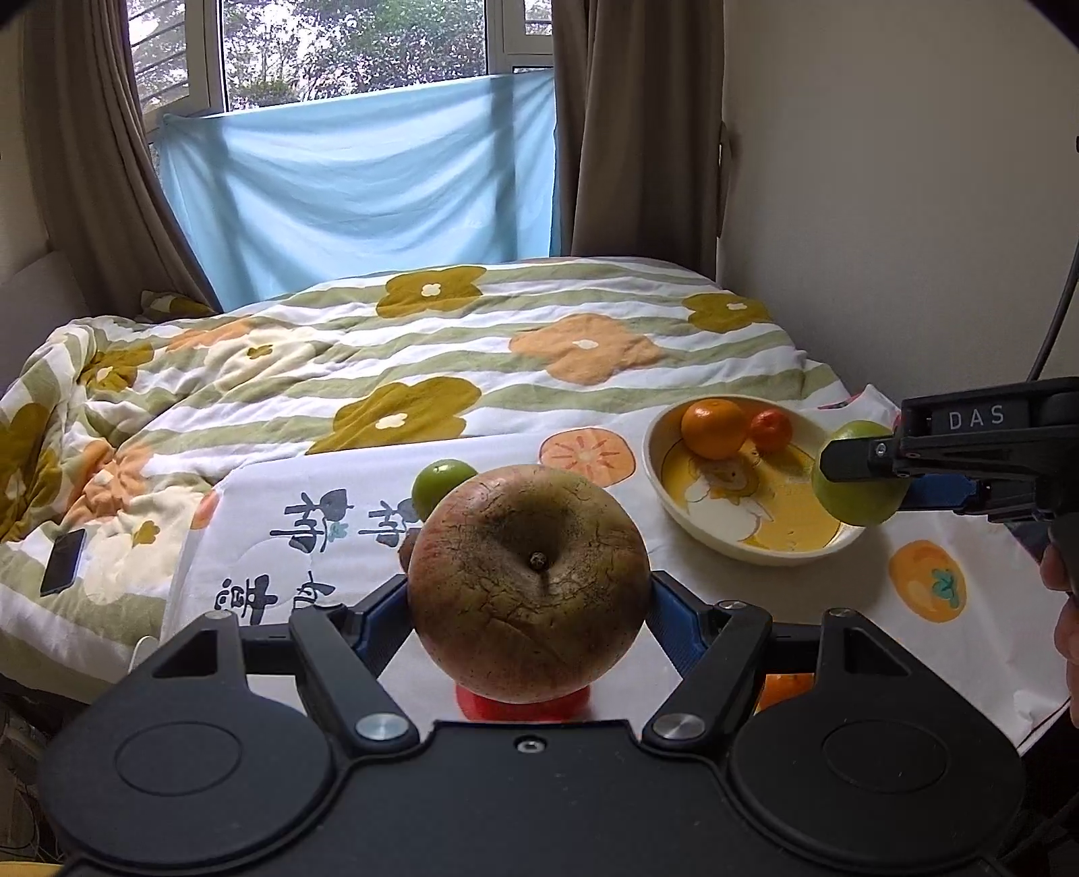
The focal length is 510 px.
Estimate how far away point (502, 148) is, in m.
1.382
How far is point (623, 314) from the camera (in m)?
1.083
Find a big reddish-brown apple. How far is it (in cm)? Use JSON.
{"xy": [530, 584], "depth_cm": 12.0}
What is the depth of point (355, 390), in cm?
89.5
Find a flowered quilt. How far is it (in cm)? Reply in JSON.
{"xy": [419, 358], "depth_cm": 95.1}
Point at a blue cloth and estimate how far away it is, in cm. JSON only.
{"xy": [358, 183], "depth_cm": 134.9}
